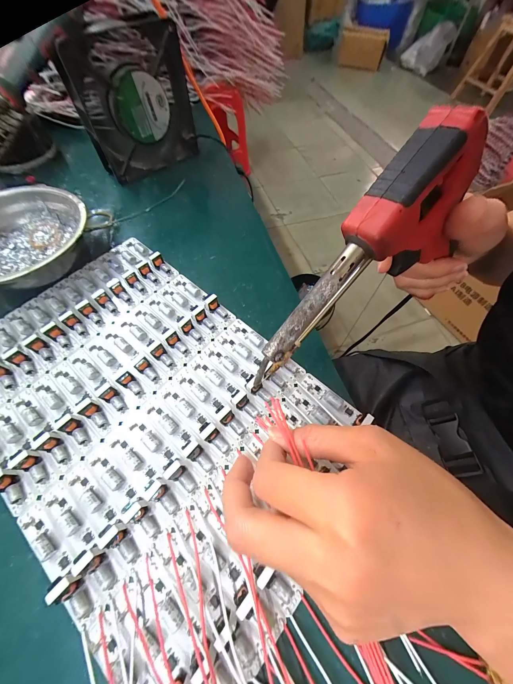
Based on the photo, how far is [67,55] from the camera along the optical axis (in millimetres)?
235

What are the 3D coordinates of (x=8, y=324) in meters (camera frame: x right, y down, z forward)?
(-0.213, -0.015, 0.219)

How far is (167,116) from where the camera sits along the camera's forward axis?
0.307 metres

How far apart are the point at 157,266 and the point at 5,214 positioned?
6.49 inches

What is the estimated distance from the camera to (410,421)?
30.8cm

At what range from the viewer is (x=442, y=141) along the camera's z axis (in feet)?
0.424

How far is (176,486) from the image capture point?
0.161 m

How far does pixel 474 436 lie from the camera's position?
25.8 centimetres

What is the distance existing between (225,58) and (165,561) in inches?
27.34

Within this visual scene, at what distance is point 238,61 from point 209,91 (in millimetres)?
80

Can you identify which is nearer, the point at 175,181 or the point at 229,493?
the point at 229,493

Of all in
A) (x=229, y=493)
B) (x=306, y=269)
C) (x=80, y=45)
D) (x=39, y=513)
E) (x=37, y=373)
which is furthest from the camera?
(x=306, y=269)

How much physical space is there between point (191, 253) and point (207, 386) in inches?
5.83

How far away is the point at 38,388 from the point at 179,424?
0.113m

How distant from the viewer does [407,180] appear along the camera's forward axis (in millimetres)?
134

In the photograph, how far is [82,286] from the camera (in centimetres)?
23.1

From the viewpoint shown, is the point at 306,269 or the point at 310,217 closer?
the point at 306,269

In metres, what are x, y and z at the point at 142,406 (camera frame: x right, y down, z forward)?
(-0.083, 0.047, 0.186)

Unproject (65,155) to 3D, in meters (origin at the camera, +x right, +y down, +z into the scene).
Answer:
(-0.287, -0.280, 0.383)

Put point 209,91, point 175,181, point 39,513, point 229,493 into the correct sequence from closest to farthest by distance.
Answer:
point 229,493
point 39,513
point 175,181
point 209,91

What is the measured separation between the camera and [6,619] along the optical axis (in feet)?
0.437

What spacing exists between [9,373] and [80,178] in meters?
0.287
